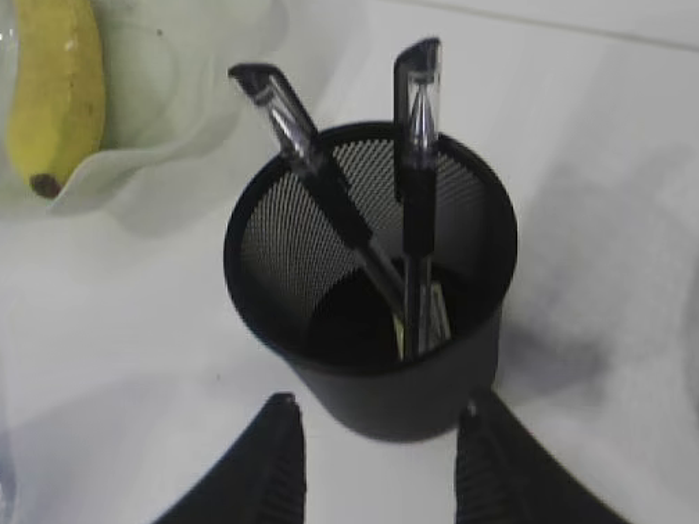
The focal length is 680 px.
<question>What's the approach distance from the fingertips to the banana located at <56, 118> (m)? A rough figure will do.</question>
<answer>approx. 0.21 meters</answer>
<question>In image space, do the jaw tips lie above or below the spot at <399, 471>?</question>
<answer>above</answer>
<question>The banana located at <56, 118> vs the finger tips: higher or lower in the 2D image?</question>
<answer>higher</answer>
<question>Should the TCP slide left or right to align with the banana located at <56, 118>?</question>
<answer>left</answer>
